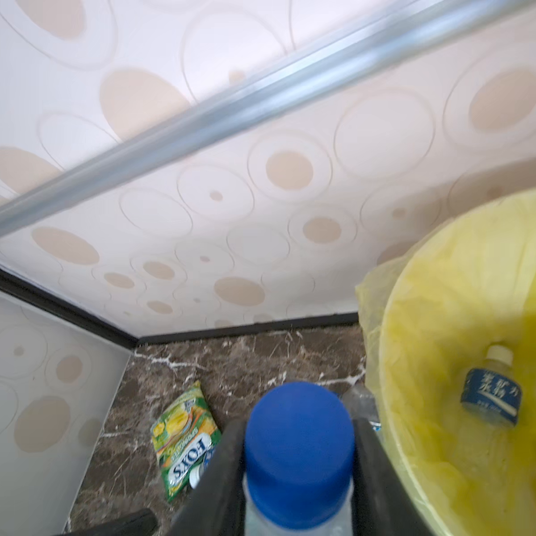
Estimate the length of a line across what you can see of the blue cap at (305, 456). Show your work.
Actual size ≈ 2.6 cm
Edge pixels: (245, 456), (353, 456)
Size in pixels = 353 − 245 = 108 px
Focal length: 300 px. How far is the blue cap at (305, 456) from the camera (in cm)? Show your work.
Distance from the camera = focal length × actual size / size in pixels = 300 × 2.6 / 108 = 7.2 cm
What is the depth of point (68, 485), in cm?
67.6
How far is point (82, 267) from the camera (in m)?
0.59
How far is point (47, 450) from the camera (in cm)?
65.4
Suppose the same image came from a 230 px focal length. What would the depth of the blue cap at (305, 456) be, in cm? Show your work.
Distance from the camera = focal length × actual size / size in pixels = 230 × 2.6 / 108 = 5.5 cm
